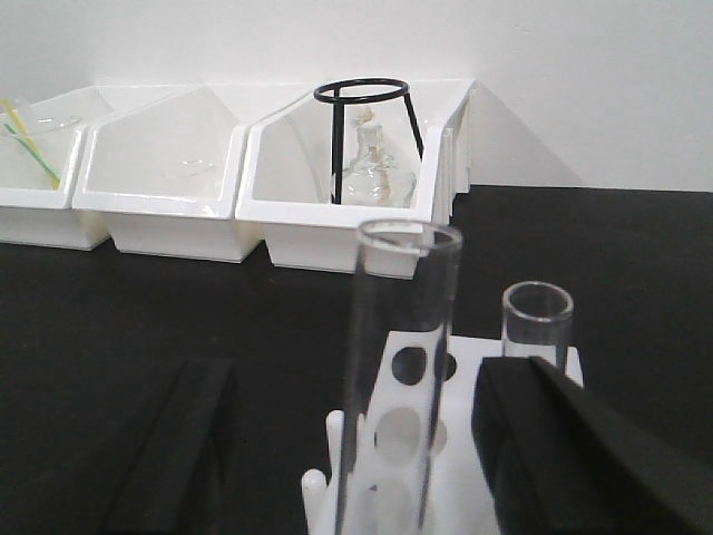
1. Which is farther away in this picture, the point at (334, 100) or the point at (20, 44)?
That would be the point at (20, 44).
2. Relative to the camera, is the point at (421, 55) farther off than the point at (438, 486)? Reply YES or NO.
YES
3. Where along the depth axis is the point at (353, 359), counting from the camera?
Looks like 11.7 centimeters.
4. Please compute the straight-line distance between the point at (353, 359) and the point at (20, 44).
Straight line: 77.6 centimeters.
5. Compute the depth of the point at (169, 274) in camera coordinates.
Depth: 46.3 centimeters.
